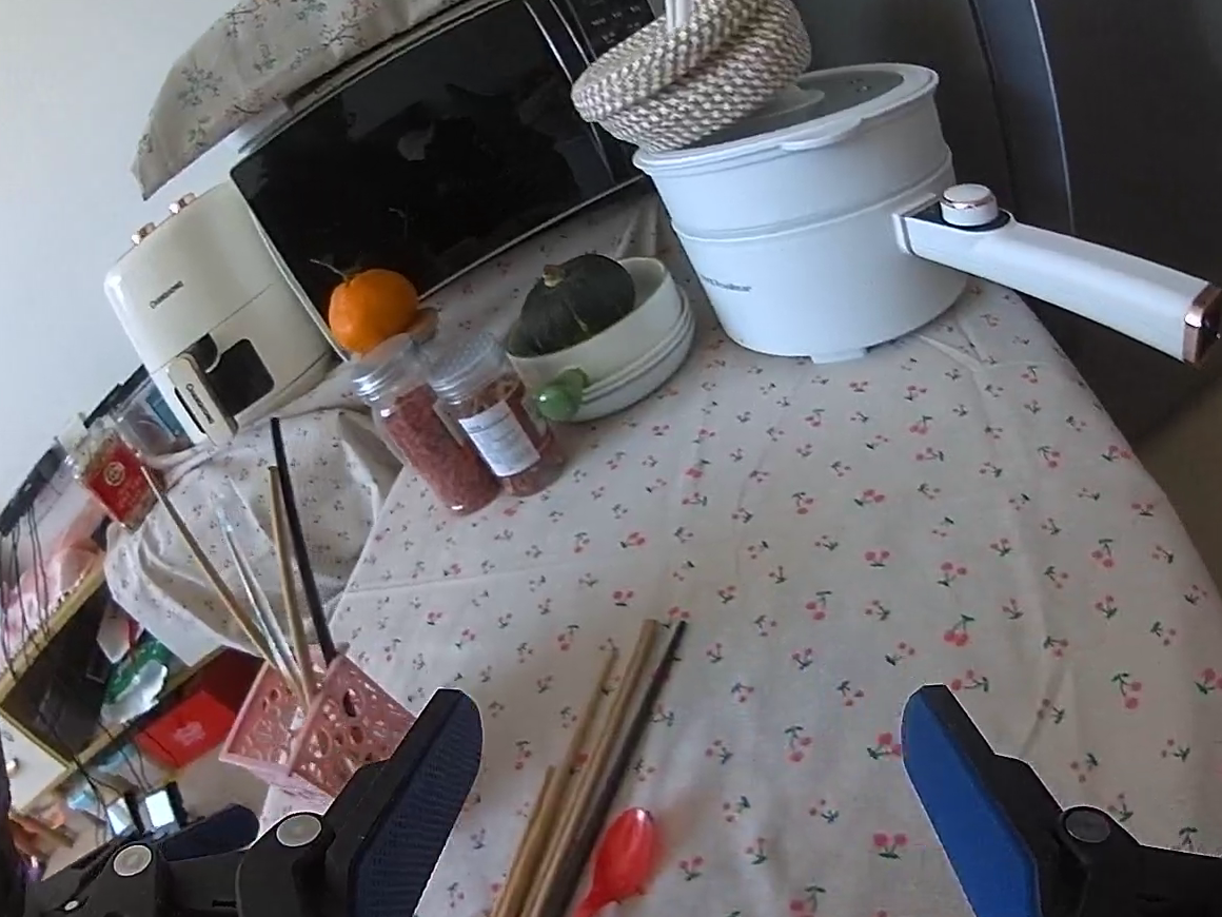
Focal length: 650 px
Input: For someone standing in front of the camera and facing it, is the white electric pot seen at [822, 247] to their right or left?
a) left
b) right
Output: a
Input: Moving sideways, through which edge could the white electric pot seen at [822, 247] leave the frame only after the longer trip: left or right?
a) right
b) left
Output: b
